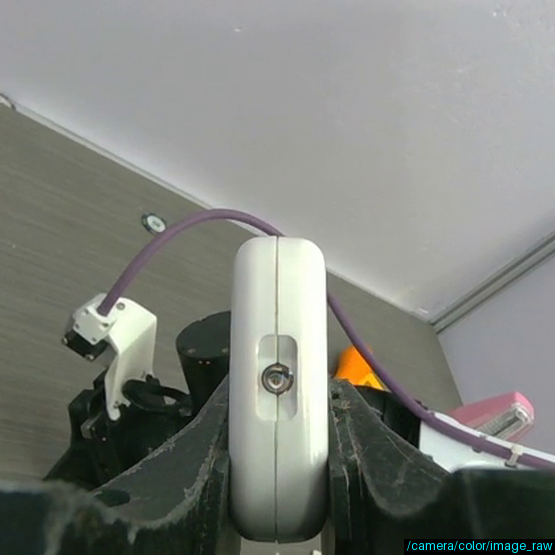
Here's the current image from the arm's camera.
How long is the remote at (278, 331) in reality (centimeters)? 5.3 centimeters
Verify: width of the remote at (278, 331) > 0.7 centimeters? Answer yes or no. yes
